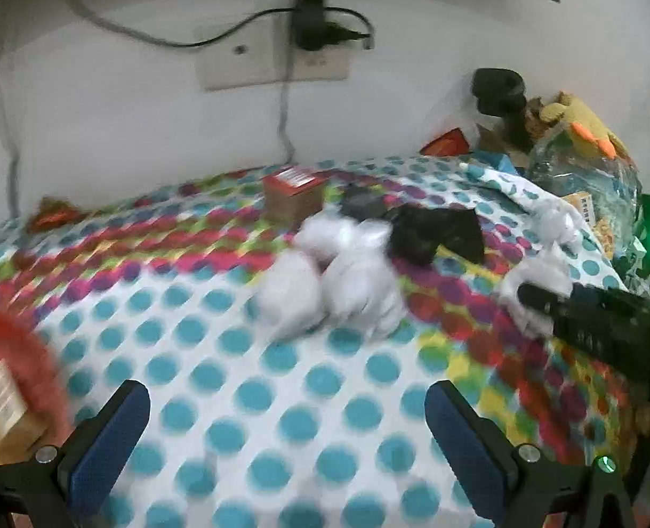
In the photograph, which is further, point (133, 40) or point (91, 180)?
point (91, 180)

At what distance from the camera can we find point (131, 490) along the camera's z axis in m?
0.134

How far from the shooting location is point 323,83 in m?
0.359

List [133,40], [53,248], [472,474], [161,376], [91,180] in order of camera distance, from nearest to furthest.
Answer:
[472,474] < [161,376] < [133,40] < [53,248] < [91,180]

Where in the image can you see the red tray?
[21,348]

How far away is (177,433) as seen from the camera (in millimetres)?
168

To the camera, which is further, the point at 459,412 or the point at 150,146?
the point at 150,146

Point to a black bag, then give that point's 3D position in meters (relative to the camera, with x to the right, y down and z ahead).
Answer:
(433,235), at (0.097, -0.026, 0.284)

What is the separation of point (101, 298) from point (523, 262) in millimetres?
367

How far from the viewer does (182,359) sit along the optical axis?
0.207 m

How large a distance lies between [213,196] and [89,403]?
0.261 m

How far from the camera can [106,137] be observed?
0.301 m

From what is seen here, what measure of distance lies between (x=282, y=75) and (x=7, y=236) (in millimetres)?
391

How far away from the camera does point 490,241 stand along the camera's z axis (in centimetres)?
33.0

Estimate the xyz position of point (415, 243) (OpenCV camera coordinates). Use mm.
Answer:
(79, -18, 280)

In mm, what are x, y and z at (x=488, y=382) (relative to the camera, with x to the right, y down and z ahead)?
(122, 83, 208)

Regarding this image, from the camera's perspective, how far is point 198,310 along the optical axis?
0.240 m

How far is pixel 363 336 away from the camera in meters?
0.233

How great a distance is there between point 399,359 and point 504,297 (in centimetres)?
11.4
